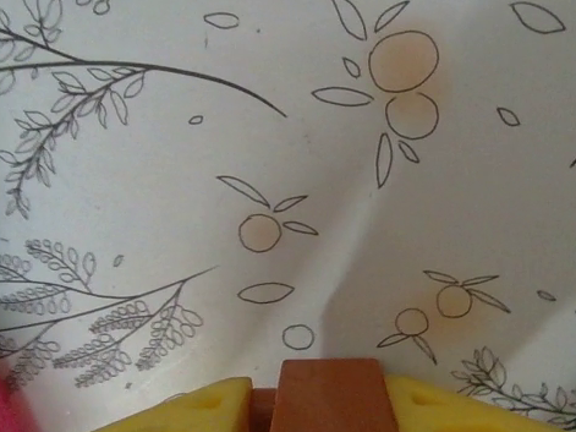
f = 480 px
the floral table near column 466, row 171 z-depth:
8.7 cm
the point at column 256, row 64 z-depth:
9.2 cm
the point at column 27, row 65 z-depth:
10.1 cm
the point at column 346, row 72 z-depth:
8.9 cm
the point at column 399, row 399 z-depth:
7.8 cm
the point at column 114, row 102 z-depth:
9.8 cm
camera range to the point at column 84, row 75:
9.9 cm
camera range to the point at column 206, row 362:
10.1 cm
